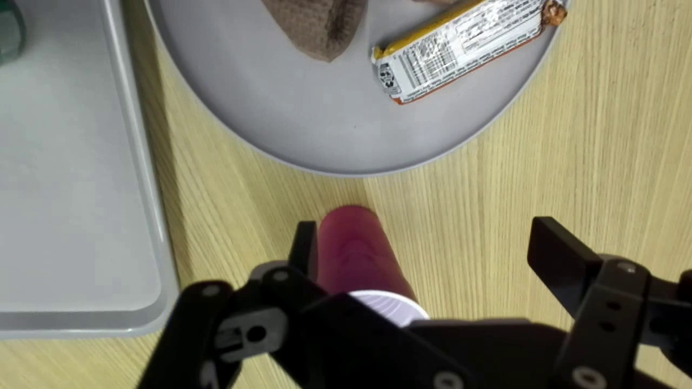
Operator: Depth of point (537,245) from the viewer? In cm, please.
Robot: 15.2 cm
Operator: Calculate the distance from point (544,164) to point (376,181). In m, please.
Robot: 0.144 m
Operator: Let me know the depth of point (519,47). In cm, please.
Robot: 27.0 cm
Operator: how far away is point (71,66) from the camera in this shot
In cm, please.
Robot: 26.4 cm
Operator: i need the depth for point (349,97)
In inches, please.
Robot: 11.4 in
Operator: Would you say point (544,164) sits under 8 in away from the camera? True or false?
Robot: false
